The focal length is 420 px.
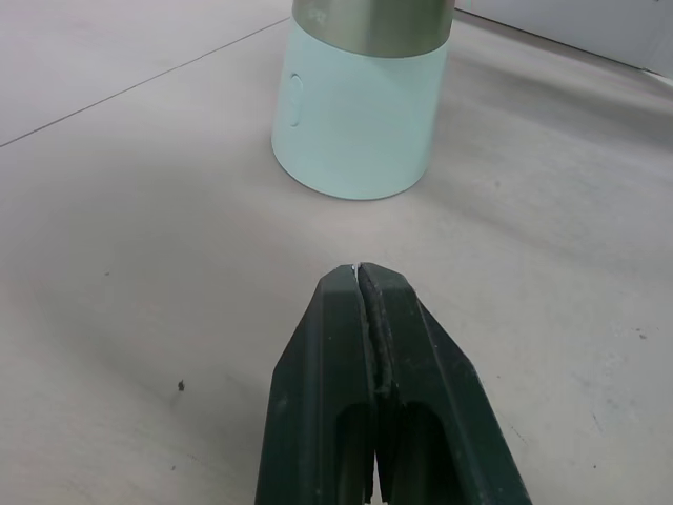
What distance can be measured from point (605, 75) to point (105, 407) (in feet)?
1.203

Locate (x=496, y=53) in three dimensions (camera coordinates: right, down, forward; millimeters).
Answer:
(121, -150, 310)

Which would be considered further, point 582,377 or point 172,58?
point 172,58

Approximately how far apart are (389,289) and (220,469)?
0.070m

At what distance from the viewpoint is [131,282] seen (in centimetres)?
14.3

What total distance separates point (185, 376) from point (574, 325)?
13.3cm

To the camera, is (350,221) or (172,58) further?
(172,58)

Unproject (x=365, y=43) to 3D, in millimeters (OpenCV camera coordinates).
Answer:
(10, -74, 147)

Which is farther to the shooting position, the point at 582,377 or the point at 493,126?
the point at 493,126

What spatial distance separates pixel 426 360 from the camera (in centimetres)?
6.3

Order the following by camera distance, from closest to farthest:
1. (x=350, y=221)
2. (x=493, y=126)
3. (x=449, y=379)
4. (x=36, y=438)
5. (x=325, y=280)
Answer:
(x=449, y=379), (x=325, y=280), (x=36, y=438), (x=350, y=221), (x=493, y=126)

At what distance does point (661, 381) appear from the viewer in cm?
13.4

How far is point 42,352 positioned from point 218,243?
66mm

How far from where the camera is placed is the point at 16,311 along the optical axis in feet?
0.428

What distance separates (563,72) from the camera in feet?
0.981

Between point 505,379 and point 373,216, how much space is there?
8.2 cm

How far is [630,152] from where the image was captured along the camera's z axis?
0.232 m

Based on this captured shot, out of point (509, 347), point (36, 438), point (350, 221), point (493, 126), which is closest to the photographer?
point (36, 438)

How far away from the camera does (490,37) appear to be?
0.330 m

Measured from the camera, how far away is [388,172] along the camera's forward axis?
0.593 feet

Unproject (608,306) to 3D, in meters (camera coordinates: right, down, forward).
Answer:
(0.103, 0.021, 0.154)

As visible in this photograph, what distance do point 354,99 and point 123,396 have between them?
0.420 feet

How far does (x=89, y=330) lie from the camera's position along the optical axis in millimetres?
128
